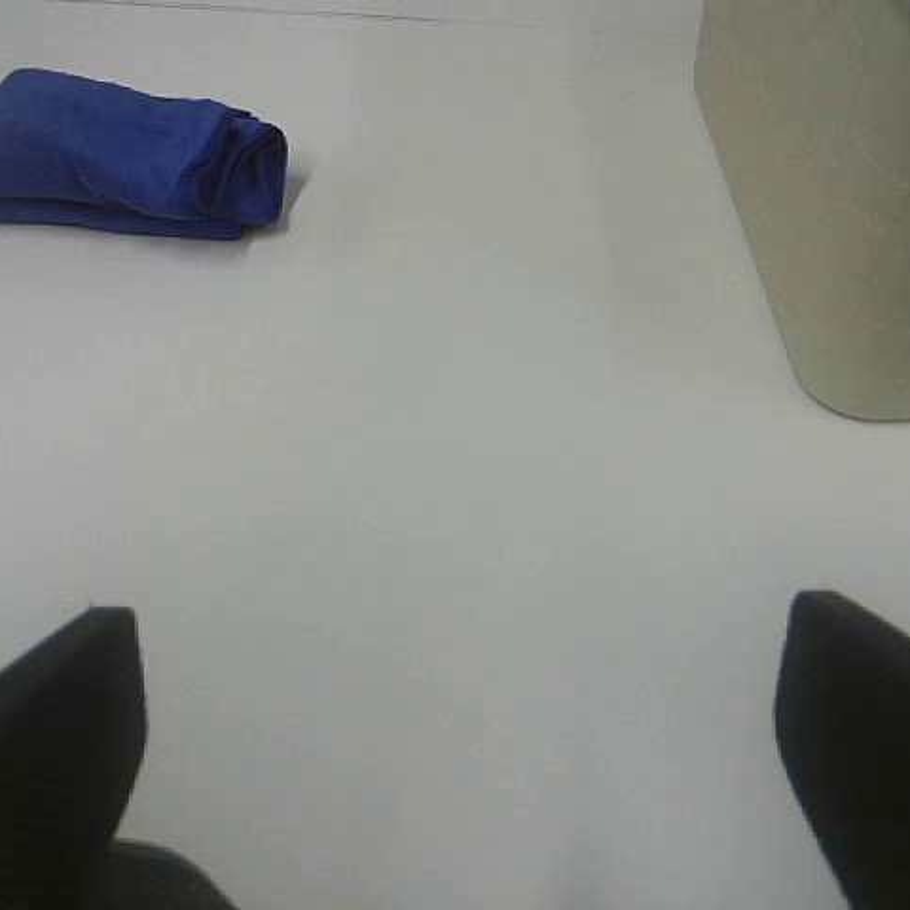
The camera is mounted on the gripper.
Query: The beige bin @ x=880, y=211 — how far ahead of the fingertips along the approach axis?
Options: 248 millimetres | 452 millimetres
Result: 248 millimetres
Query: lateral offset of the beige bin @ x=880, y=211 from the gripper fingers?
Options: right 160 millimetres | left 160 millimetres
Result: right 160 millimetres
